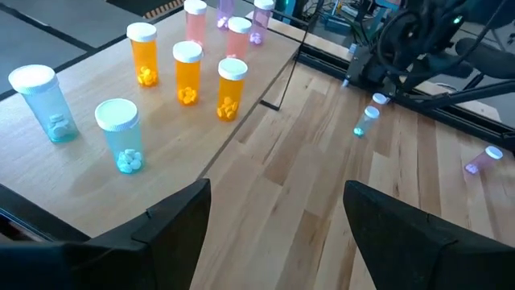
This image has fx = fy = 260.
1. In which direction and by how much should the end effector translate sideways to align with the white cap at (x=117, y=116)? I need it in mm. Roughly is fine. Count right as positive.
-107
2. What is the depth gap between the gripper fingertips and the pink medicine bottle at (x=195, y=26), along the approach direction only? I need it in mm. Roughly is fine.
261
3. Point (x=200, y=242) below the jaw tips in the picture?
yes
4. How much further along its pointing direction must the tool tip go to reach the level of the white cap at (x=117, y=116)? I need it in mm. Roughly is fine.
76
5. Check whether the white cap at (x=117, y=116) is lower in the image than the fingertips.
no
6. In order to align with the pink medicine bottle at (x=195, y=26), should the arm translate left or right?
left
